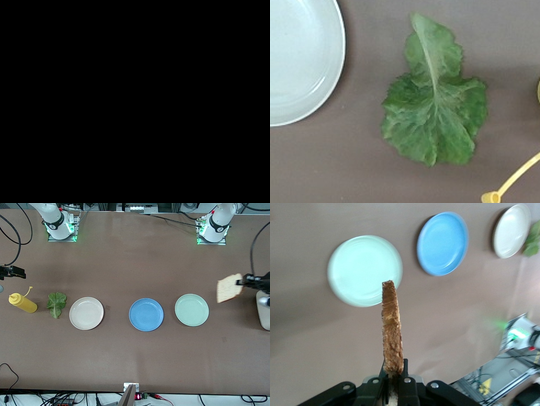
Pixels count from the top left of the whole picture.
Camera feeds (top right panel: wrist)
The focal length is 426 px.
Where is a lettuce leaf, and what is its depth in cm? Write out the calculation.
Pixel: (434, 104)
Opposite edges: (417, 161), (456, 42)
Apparent size = sqrt((456 - 417)^2 + (161 - 42)^2) = 125 px
Physical size: about 14.3 cm
Depth = focal length * physical size / apparent size = 426 * 14.3 / 125 = 48.7 cm
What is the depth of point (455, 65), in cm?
46.0
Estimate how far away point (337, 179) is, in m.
0.529
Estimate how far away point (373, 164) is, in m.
0.520
